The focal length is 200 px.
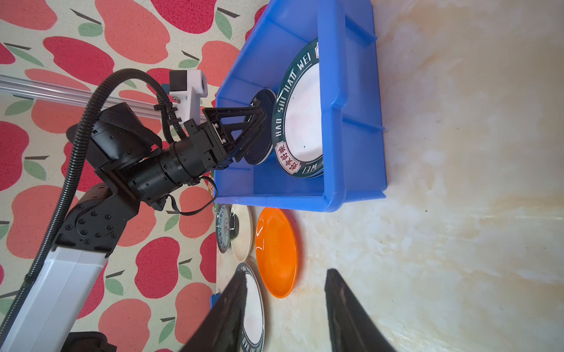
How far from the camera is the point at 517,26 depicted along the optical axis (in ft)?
0.456

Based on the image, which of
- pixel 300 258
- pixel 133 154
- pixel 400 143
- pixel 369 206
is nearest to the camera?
pixel 400 143

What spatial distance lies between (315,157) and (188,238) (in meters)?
0.697

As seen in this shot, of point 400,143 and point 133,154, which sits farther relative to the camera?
point 133,154

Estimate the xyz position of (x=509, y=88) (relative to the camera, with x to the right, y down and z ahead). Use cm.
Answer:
(16.1, -5.4, 14.1)

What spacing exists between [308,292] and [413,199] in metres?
0.210

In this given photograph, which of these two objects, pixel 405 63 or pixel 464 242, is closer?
pixel 464 242

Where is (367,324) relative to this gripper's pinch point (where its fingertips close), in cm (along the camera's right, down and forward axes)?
(2.8, -0.3, -3.1)

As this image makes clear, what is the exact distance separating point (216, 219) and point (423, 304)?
62.8 centimetres

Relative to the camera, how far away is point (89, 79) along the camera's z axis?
60.0cm

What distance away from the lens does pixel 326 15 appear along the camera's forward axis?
0.162 metres

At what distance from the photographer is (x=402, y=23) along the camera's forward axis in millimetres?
208

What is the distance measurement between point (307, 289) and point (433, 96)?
11.42 inches

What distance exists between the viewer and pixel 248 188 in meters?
0.477

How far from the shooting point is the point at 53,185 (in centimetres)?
58.8

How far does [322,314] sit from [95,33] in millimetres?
717

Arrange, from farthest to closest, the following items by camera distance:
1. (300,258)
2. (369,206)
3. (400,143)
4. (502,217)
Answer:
1. (300,258)
2. (369,206)
3. (400,143)
4. (502,217)

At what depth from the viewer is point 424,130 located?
0.607 ft

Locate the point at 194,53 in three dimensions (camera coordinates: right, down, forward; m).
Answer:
(-0.241, -0.285, 0.523)

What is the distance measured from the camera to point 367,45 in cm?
21.4

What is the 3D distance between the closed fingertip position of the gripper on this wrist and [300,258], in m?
0.251

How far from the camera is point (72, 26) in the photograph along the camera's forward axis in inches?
17.23

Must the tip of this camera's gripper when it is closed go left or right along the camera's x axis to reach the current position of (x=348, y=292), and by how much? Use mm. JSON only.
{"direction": "right", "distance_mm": 26}

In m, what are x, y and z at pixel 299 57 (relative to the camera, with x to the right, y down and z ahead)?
(0.022, -0.161, 0.306)

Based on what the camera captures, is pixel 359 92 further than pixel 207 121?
No

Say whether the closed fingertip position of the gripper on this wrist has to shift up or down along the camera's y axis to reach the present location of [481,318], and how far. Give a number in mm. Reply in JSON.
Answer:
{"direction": "down", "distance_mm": 55}

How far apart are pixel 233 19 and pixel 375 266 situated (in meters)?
0.510
